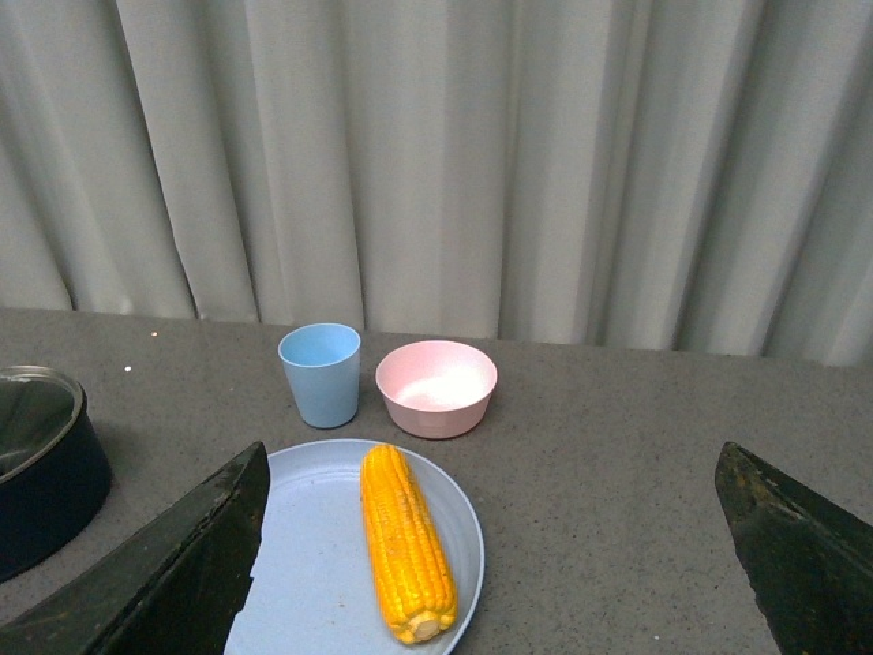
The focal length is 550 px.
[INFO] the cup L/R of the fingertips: left
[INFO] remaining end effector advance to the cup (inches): 13.0
